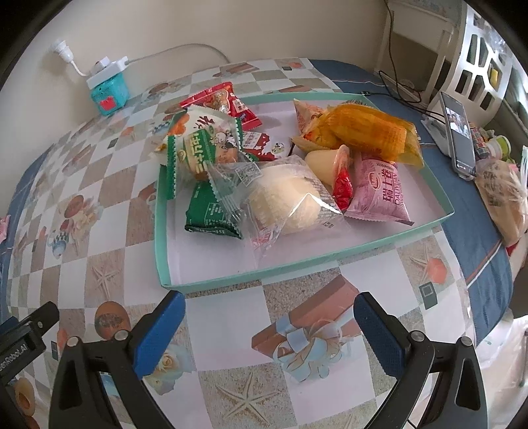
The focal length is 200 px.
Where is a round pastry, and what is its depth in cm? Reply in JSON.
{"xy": [281, 195], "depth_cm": 12.8}
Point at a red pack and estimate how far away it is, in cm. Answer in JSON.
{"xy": [220, 97], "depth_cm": 19.7}
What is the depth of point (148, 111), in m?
0.30
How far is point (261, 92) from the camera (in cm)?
29.0
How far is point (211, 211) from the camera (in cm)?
15.7
